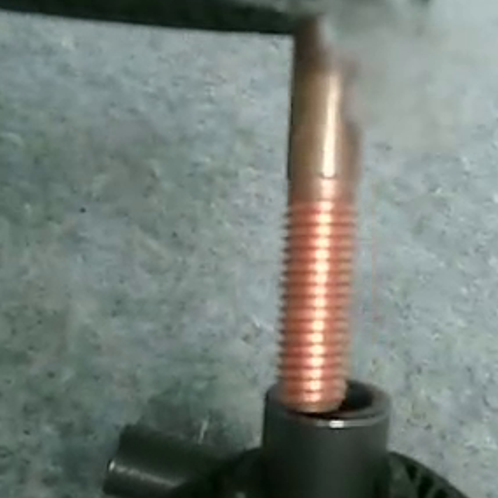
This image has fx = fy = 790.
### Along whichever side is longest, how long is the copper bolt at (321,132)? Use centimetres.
5.3

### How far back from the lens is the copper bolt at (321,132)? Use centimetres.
11.5

